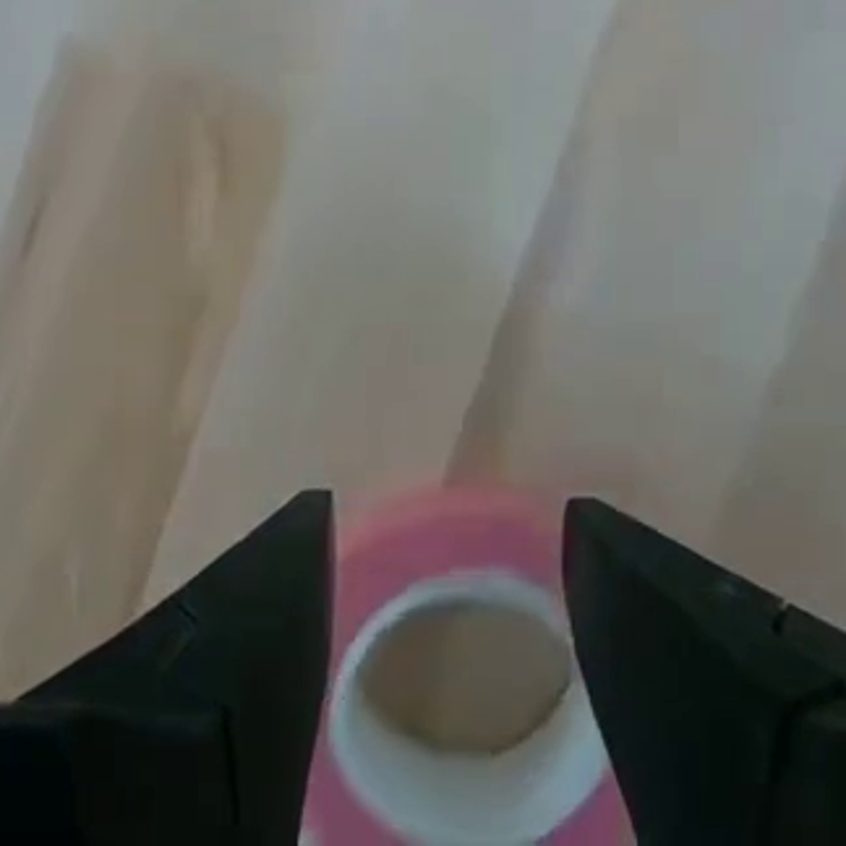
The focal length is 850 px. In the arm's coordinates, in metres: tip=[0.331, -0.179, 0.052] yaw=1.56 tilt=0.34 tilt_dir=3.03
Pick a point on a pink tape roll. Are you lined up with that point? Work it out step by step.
Pink tape roll: at (455, 547)
Spot straight below the gripper: (423, 489)
Offset right in the picture ~ 0.006 m
Offset up in the picture ~ -0.010 m
Picture right, in the arm's axes = (cos(yaw), sin(yaw)) = (cos(1.56), sin(1.56)) = (0.011, 1.000)
Picture up, in the arm's axes = (-sin(yaw), cos(yaw)) = (-1.000, 0.011)
Move = offset right * picture right + offset up * picture up = 0.006 * (0.011, 1.000) + (-0.010) * (-1.000, 0.011) = (0.010, 0.006) m
New position = tip + move = (0.331, -0.179) + (0.010, 0.006) = (0.341, -0.173) m
Length of the move = sqrt(0.010**2 + 0.006**2) = 0.012 m
Lined up (within 0.02 m)? 0.012 < 0.02, so yes
